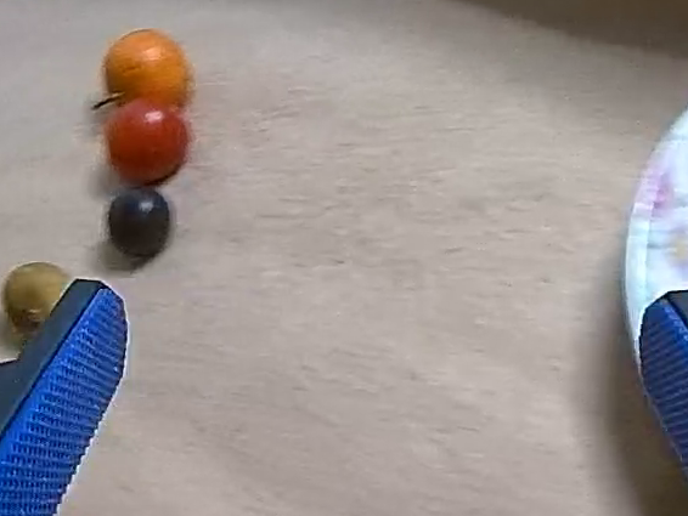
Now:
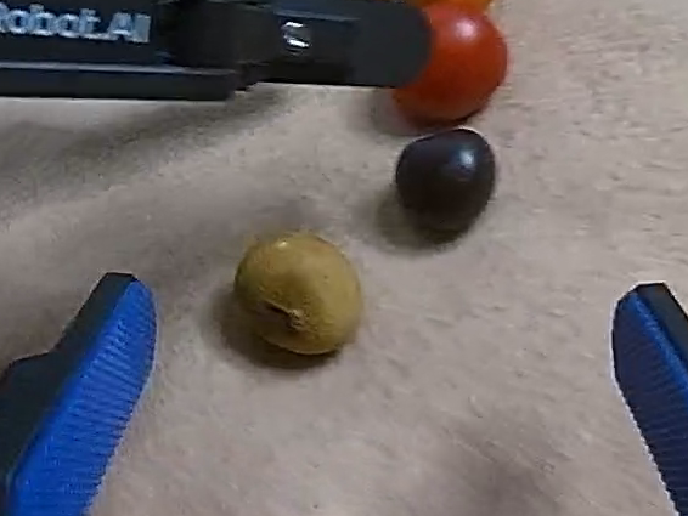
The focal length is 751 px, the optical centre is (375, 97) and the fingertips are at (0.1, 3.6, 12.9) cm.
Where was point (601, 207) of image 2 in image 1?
[245, 232]
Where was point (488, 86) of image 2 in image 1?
[174, 156]
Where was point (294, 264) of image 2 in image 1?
[33, 279]
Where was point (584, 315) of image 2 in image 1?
[224, 305]
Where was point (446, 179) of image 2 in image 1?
[131, 220]
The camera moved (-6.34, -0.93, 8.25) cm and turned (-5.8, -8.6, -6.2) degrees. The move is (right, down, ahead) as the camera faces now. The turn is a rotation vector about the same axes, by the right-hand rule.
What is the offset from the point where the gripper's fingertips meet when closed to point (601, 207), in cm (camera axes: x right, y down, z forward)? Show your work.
Match in image 1: (245, 232)
Lens distortion: small
Corrected for the turn = (245, 232) rotated by (5.8, 8.6, 6.2) degrees = (350, 145)
Disparity in x = 350 - 601 = -251 px
Pixels from centre = 350 - 375 = -25 px
Depth = (focal length * move right - pixels from centre * move ahead) / disparity = (751 * (-6.34) - (-25) * 8.25) / (-251) = (-4761.34 - (-206.25)) / (-251) = -4555.09 / (-251) = 18.1 cm
Right of the camera ≈ 5.7 cm
Down from the camera ≈ 2.8 cm
Offset = (right, down, depth) - fingertips = (5.7, 2.8, 18.1) - (0.1, 3.6, 12.9) = (5.6, -0.8, 5.2) cm
Between the fingers? no
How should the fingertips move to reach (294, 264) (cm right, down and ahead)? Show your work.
Match in image 1: (33, 279)
Lens distortion: too large to triangulate
Estimated depth ≈ 15.5 cm
Right of the camera = (x - centre x) * depth / focal length = (294 - 375) * 15.5 / 751 = -1.7 cm
Down from the camera = (y - centre y) * depth / focal length = (264 - 97) * 15.5 / 751 = 3.4 cm
Offset = (right, down, depth) - fingertips = (-1.7, 3.4, 15.5) - (0.1, 3.6, 12.9) = (-1.8, -0.2, 2.6) cm
Between the fingers? no
